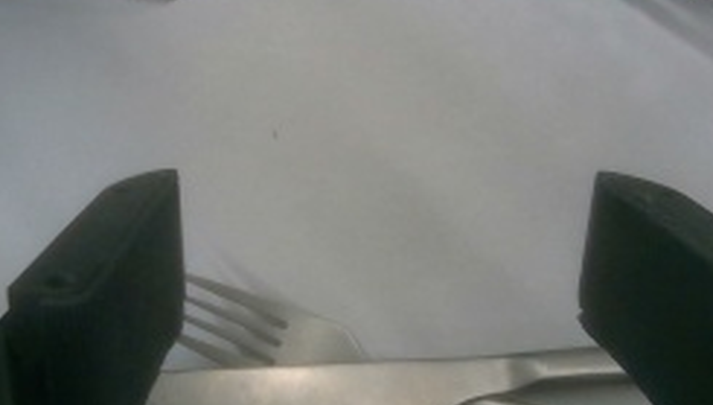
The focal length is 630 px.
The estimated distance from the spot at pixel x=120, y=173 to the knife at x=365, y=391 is 11.6cm.
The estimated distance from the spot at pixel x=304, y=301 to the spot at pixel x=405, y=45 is 10.3cm.
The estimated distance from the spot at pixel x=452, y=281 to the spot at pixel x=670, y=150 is 8.6cm.
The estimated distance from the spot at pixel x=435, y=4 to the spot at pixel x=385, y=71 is 3.6cm.
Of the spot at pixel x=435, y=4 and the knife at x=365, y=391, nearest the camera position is the knife at x=365, y=391.
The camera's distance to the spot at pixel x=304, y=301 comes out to 20.1cm.
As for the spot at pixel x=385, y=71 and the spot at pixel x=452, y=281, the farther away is the spot at pixel x=385, y=71.
